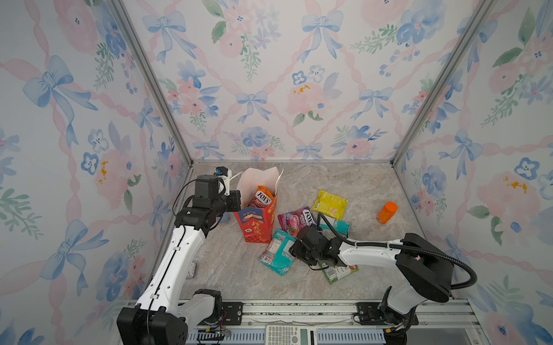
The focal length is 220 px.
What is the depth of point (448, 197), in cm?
89.7
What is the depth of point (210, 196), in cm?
58.5
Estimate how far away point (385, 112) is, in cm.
103.1
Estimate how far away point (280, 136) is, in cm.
114.3
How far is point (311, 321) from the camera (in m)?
0.74
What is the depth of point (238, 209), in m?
0.68
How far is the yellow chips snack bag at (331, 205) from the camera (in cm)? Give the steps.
Opposite edges: (317, 200), (345, 210)
True span ≈ 13.9 cm
Apparent span = √((345 - 317)² + (210 - 200)²) = 30 px
Depth = focal length · true span / apparent span = 220 · 13.9 / 30 = 101.9 cm
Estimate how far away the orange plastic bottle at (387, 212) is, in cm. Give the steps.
Opposite edges: (380, 222), (394, 202)
True span ≈ 10.9 cm
Apparent span = √((394 - 380)² + (222 - 202)²) = 24 px
Depth = focal length · true span / apparent span = 220 · 10.9 / 24 = 99.9 cm
